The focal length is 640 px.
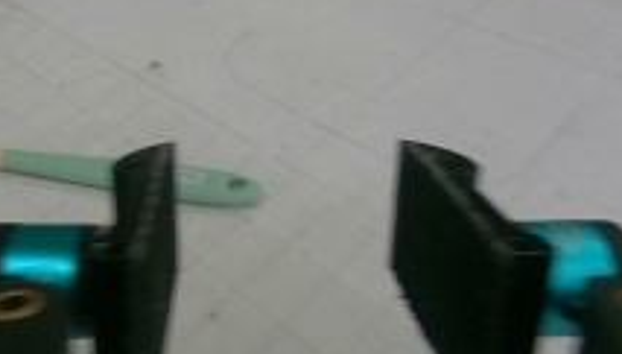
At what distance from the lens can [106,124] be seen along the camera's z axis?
0.863ft

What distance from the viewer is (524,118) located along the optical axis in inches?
10.39

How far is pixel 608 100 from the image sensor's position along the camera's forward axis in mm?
271

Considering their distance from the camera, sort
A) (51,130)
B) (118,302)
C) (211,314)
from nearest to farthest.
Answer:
(118,302) < (211,314) < (51,130)

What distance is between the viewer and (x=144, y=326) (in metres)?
0.08

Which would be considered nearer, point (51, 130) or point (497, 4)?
point (51, 130)

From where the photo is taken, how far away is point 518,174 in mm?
242

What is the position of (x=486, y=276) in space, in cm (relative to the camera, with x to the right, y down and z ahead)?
(2.0, 1.2, 7.9)

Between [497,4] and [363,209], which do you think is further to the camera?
[497,4]

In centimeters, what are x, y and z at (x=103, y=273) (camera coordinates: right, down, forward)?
(-2.6, 1.2, 7.6)

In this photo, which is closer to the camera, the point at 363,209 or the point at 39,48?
the point at 363,209

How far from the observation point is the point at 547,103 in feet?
0.88

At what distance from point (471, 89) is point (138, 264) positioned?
0.735 ft

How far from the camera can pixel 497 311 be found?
0.253 feet

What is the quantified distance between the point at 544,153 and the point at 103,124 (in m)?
0.17

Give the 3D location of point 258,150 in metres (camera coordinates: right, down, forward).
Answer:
(-0.022, -0.010, 0.251)

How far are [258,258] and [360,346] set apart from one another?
0.148 ft

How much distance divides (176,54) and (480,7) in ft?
0.49

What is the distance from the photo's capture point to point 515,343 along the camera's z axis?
0.256ft

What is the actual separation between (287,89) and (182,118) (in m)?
0.05

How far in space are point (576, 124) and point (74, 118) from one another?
8.06 inches

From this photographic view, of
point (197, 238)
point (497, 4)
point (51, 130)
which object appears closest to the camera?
point (197, 238)

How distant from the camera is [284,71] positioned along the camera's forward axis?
0.945ft
